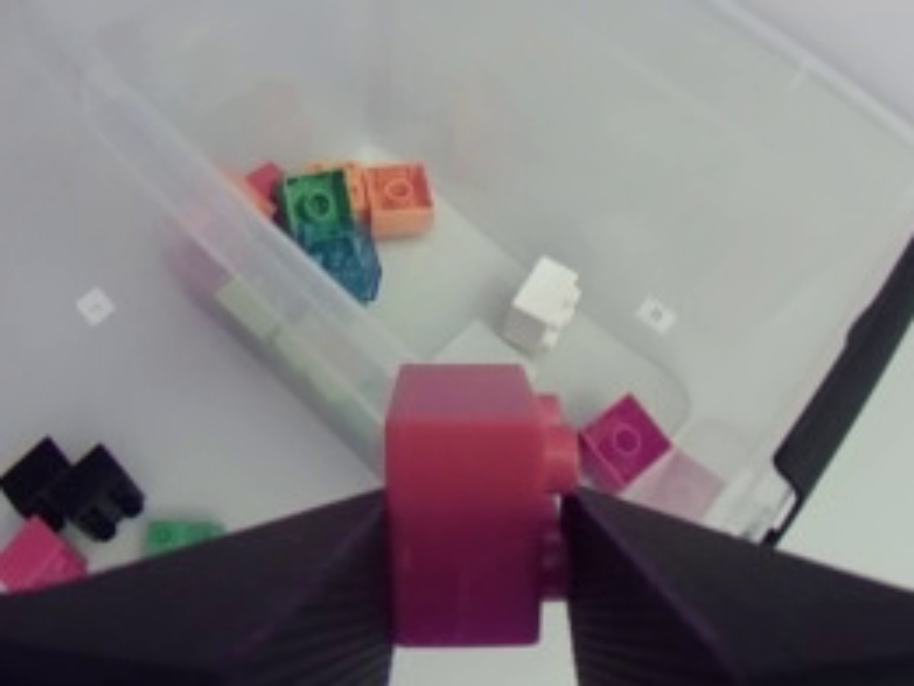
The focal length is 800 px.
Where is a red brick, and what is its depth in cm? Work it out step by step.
Location: (467, 509)
Opposite edges: (383, 505), (558, 505)
Apparent span = 558 − 383 = 175 px
Real span ≈ 2.2 cm
Depth = focal length × real span ÷ apparent span = 800 × 2.2 ÷ 175 = 10.1 cm
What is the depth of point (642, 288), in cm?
35.8
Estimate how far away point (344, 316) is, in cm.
17.4
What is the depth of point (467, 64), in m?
0.35
